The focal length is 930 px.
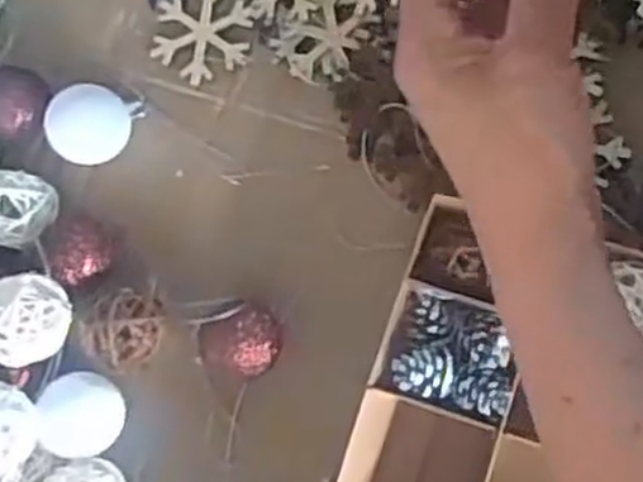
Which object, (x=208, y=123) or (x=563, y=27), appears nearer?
(x=563, y=27)

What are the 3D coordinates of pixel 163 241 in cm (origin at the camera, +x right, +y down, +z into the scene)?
(-7.7, -0.1, 48.3)

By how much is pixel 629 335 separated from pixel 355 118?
23.0cm

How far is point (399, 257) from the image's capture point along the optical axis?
1.490 feet

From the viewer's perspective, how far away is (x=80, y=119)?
1.529 ft

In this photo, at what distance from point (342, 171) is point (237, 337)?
9.7cm

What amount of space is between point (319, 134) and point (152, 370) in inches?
5.57

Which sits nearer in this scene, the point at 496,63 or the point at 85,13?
the point at 496,63

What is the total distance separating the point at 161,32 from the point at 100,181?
8.3 centimetres

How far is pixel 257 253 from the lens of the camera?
0.475m

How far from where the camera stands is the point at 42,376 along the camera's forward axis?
45.2cm

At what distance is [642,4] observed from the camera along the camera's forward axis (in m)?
0.417

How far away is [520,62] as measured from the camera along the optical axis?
27.9cm

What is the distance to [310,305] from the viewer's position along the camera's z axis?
46.5 cm

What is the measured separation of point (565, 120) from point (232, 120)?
23.9 centimetres

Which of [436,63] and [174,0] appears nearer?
[436,63]

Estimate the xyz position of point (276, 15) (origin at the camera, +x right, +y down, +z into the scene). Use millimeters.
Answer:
(-23, -116, 478)

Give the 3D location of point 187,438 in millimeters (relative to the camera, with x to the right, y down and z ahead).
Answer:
(-62, 94, 468)

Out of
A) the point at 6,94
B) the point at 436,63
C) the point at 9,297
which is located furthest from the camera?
the point at 6,94

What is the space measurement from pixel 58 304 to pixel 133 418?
7.3 centimetres

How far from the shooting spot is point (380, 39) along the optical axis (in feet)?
1.543

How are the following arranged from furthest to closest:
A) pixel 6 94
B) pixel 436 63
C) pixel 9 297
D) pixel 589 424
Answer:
pixel 6 94 → pixel 9 297 → pixel 436 63 → pixel 589 424

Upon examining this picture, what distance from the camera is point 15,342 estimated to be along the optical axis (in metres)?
0.433
